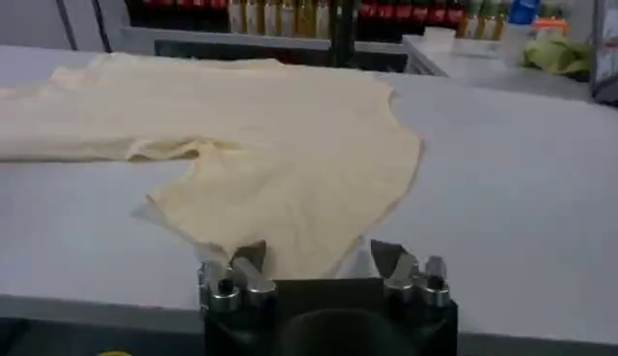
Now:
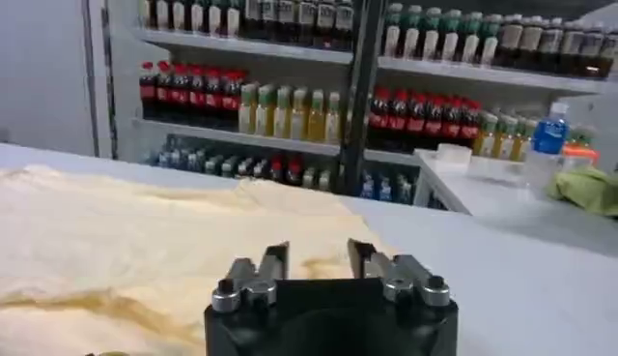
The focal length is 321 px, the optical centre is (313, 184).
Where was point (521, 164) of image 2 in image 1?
[500, 43]
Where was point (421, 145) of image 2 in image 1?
[408, 31]
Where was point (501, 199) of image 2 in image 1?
[477, 68]
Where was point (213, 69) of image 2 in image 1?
out of view
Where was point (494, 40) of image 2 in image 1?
out of view
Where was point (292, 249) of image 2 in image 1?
[316, 100]
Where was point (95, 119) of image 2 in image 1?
[70, 33]
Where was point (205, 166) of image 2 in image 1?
hidden
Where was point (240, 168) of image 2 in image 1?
hidden
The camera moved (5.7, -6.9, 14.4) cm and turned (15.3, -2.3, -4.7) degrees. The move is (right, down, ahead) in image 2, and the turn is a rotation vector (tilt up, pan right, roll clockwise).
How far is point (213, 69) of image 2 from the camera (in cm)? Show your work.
Match in image 1: out of view, so can't triangulate
Depth ≈ 132.9 cm
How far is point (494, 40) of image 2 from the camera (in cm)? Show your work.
Match in image 1: out of view, so can't triangulate
Depth ≈ 118.6 cm
